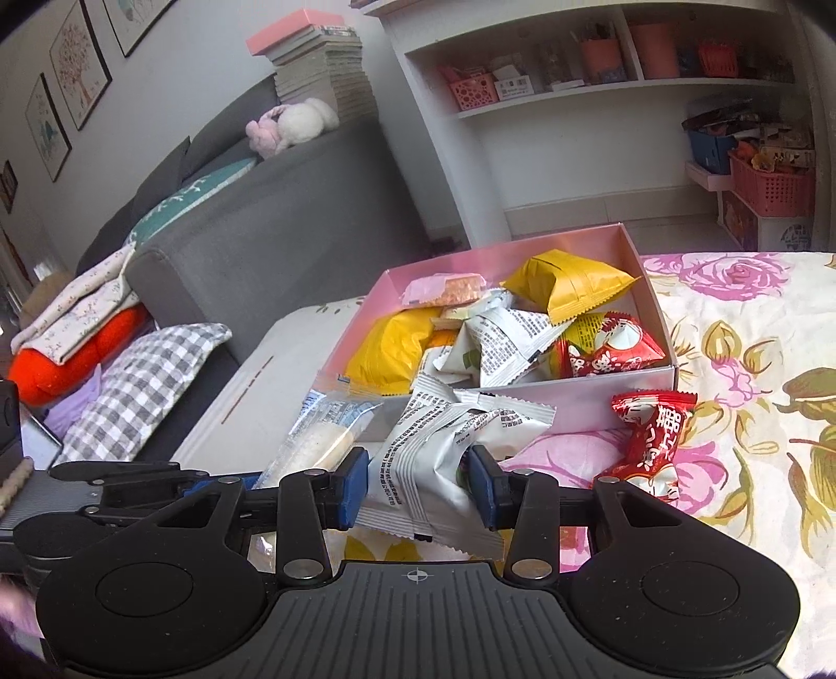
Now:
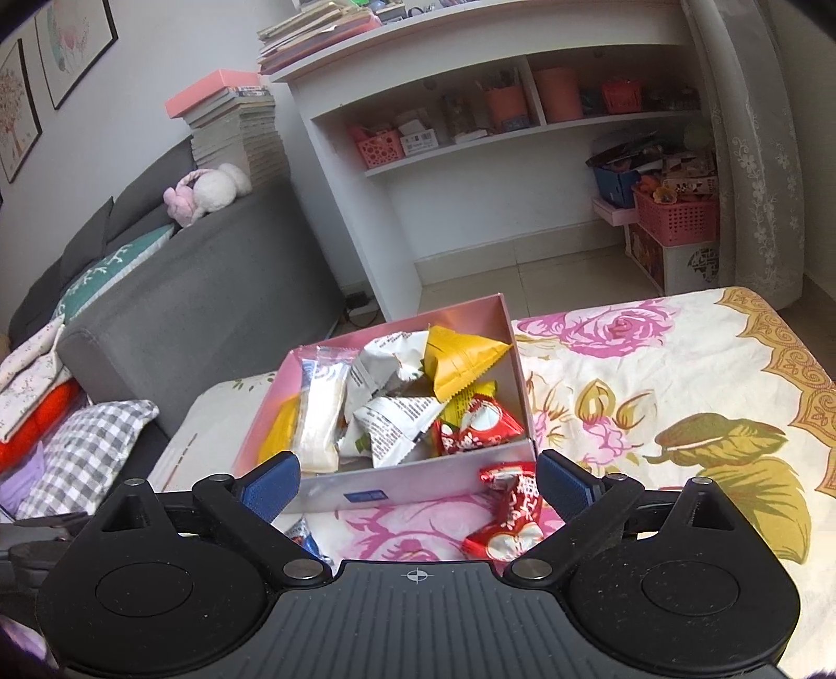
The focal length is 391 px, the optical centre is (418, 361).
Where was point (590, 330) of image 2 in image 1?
[709, 272]
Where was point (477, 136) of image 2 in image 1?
[574, 84]
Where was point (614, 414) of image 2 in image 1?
[741, 357]
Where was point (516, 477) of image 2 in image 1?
[655, 408]
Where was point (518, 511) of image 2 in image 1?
[656, 448]
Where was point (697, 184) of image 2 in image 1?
[794, 155]
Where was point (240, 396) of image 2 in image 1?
[324, 318]
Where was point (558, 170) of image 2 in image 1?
[653, 129]
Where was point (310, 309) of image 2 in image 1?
[396, 249]
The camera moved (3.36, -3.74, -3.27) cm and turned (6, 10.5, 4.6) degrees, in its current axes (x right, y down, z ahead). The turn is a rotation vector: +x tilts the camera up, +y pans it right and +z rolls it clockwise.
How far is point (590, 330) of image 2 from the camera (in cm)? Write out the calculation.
Match in image 1: (709, 272)
Lens distortion: too large to triangulate
Depth by eye ≈ 36.1 cm
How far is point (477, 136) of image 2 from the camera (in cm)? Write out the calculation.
Match in image 1: (574, 84)
Lens distortion: too large to triangulate
Depth by eye ≈ 85.1 cm
